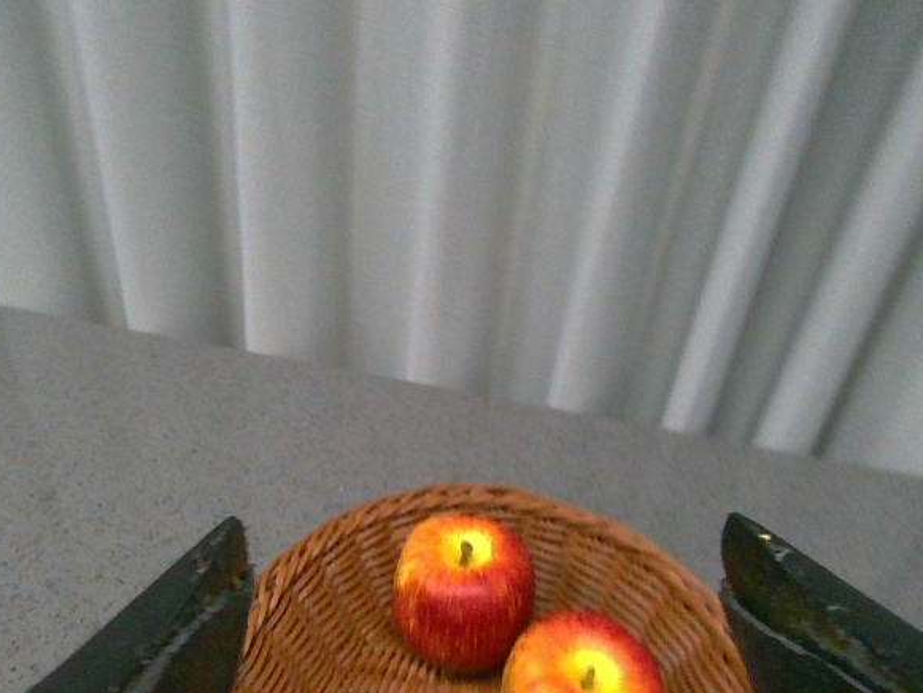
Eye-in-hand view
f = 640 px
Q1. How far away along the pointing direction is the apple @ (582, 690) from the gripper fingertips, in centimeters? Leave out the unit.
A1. 7.9

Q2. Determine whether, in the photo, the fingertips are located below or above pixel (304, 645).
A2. above

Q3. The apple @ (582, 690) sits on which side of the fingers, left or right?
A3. right

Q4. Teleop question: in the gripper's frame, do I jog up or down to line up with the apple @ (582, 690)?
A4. down

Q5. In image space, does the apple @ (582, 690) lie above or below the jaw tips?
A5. below

